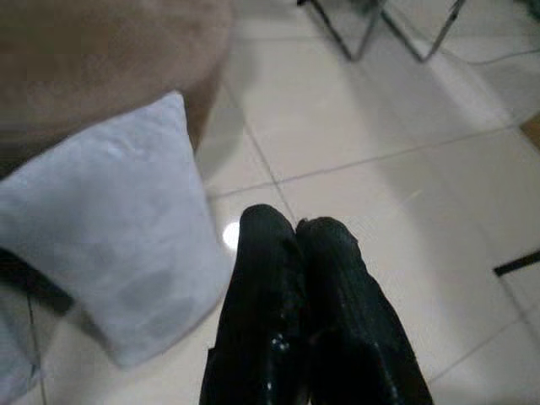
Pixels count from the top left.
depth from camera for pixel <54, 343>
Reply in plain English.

Depth: 590 mm.

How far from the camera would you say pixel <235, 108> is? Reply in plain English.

Estimated at 993 mm.

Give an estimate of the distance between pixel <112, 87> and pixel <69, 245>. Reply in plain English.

196 mm or so.

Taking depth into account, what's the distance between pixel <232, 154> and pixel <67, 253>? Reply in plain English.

Roughly 556 mm in a straight line.

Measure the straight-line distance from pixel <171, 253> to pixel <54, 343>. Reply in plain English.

roughly 313 mm

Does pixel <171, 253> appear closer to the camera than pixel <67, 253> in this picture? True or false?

False

